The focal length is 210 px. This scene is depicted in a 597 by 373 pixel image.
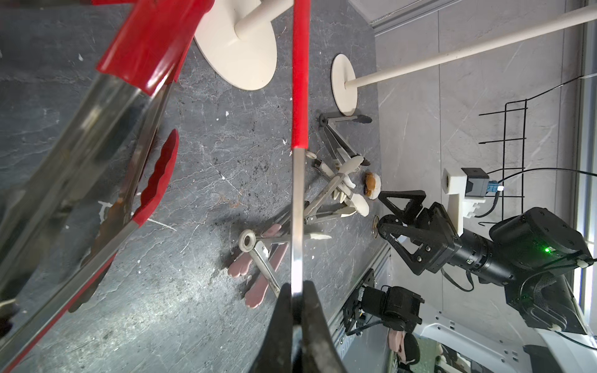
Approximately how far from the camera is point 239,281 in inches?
11.25

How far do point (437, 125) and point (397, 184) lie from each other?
22.4 centimetres

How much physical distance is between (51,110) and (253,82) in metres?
0.204

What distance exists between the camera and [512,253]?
0.941 feet

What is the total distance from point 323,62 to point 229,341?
0.492 metres

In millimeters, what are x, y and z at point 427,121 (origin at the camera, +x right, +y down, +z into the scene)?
(433, -178, 700)

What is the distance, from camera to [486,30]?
0.578 m

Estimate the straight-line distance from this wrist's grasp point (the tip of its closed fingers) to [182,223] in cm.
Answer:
18.4

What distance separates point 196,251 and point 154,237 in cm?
4.8

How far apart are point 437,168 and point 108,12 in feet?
2.715

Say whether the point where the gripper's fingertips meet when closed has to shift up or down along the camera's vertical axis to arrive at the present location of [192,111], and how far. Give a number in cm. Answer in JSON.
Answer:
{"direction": "up", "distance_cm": 12.1}

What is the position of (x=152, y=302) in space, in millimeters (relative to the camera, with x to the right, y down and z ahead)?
(-145, 116, 208)

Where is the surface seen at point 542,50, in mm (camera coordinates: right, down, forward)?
(616, -300, 525)

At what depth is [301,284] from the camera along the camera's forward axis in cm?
7.9

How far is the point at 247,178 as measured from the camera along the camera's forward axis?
0.969ft

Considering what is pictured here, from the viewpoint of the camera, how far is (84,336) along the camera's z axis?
17.1 cm

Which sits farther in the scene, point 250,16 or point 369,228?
point 369,228

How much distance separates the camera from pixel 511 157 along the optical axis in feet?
1.925

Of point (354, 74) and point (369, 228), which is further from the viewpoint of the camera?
point (369, 228)

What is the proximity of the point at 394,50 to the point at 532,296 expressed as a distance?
0.716 m

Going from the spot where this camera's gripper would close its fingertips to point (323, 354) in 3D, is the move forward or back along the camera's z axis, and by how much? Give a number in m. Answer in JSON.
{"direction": "back", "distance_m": 0.035}

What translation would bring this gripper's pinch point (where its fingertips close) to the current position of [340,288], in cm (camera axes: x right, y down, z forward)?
(10.5, 20.4, 41.9)

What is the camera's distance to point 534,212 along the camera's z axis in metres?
0.267

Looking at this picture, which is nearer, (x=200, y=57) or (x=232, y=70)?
(x=200, y=57)

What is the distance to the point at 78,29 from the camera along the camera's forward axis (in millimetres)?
166

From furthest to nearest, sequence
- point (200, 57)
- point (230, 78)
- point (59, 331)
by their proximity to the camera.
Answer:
point (230, 78) > point (200, 57) > point (59, 331)

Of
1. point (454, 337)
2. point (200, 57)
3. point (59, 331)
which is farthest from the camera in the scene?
point (454, 337)
